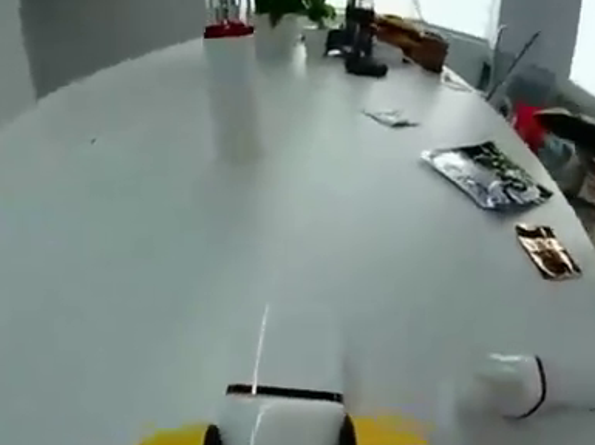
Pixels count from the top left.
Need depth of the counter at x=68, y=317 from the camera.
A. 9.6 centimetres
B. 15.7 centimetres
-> B.
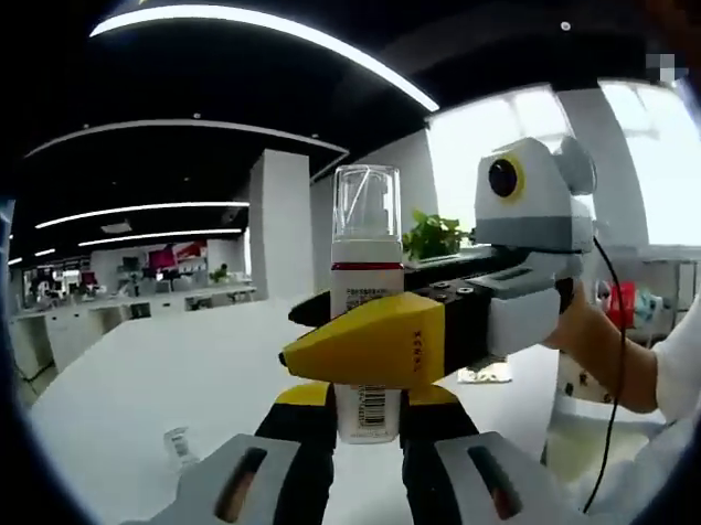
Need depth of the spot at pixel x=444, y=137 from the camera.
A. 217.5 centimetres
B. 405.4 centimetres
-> A.
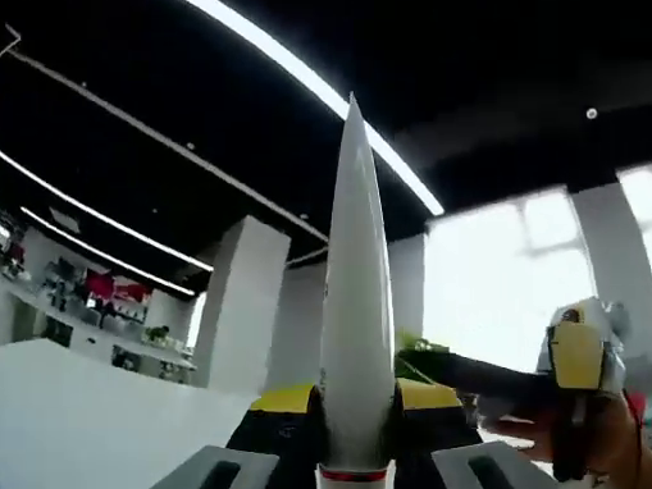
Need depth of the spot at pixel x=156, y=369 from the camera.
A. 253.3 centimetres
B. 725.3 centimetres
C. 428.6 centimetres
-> A.
